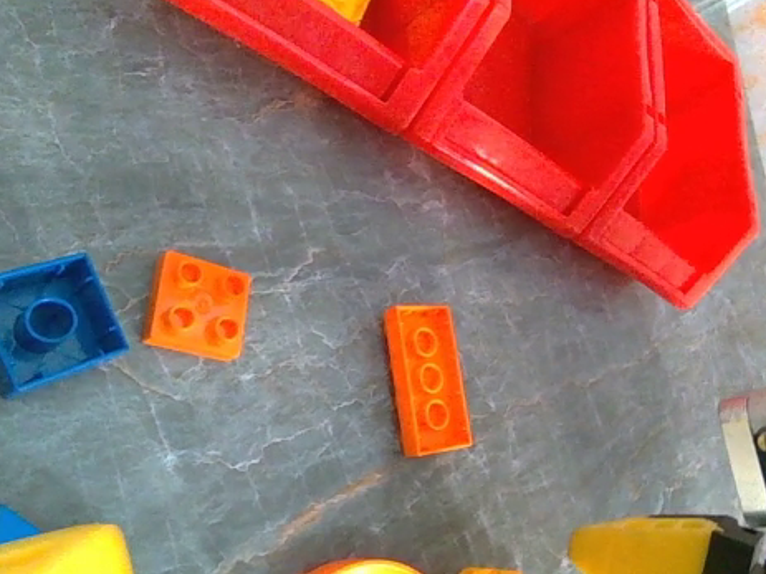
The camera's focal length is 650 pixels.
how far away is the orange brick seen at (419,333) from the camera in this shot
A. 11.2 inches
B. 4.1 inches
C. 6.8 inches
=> A.
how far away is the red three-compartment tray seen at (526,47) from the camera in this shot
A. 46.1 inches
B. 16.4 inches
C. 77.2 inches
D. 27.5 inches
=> B.
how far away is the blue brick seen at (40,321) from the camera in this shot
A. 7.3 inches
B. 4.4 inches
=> A.
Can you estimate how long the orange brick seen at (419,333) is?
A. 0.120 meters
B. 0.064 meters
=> B.
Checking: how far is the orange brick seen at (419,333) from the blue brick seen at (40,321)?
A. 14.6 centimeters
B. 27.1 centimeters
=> A.
